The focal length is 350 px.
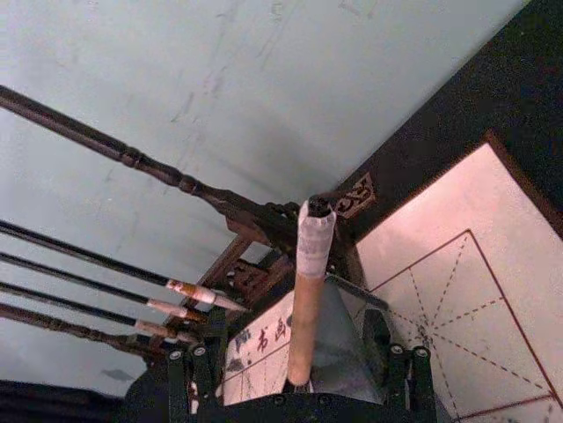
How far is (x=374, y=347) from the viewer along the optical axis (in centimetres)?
14.8

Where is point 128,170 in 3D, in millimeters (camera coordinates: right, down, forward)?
(-165, -45, 378)

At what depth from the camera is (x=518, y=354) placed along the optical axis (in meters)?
0.174

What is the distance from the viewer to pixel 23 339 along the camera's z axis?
671 mm

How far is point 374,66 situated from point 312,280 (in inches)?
8.83

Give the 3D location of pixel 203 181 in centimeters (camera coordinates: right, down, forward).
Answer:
(-8.5, -3.4, 39.0)

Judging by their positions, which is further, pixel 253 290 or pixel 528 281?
pixel 253 290

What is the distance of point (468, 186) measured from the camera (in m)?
0.237

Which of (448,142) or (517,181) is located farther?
(448,142)

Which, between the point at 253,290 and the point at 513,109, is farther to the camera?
the point at 253,290

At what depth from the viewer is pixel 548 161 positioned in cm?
20.0

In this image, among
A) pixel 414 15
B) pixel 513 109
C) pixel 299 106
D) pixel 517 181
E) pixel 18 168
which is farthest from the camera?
pixel 18 168

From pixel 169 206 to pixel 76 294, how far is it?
0.280 m

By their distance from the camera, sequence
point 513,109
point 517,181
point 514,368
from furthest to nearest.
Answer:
1. point 513,109
2. point 517,181
3. point 514,368

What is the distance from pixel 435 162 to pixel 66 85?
32.5 centimetres

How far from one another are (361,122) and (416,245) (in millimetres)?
141

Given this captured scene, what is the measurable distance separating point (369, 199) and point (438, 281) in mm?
115

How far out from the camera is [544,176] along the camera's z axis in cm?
19.8

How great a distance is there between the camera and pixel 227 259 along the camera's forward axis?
0.294m

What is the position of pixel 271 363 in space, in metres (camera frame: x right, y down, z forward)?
(-0.008, 0.158, 0.360)

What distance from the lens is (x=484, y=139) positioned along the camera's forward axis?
0.240 metres

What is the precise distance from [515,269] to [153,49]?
305mm

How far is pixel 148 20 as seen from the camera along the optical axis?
0.888ft
